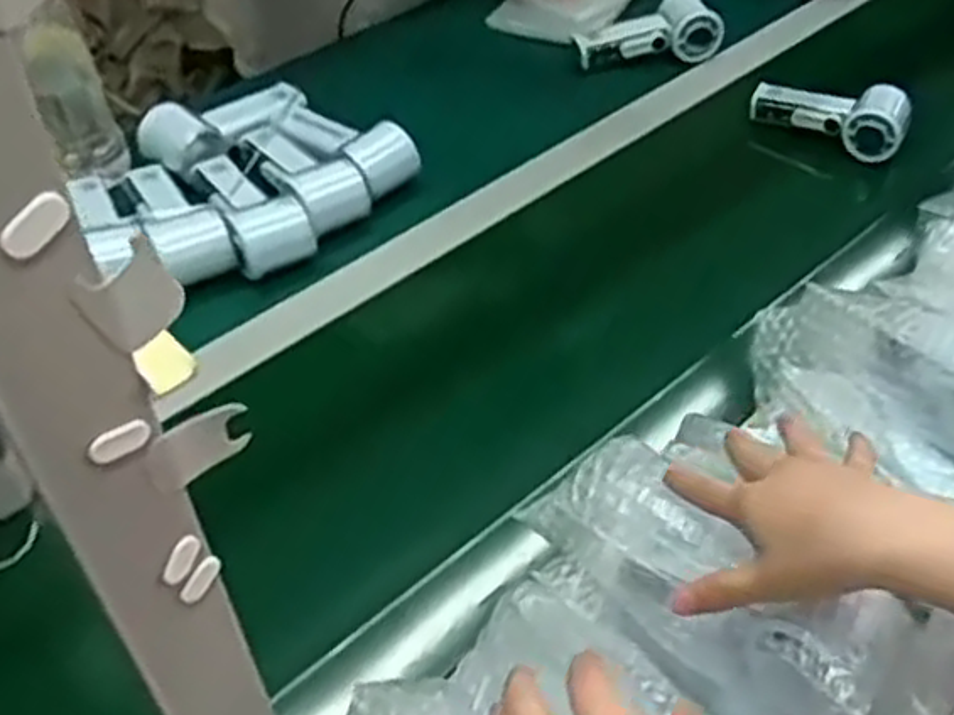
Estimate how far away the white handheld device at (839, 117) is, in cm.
109.0
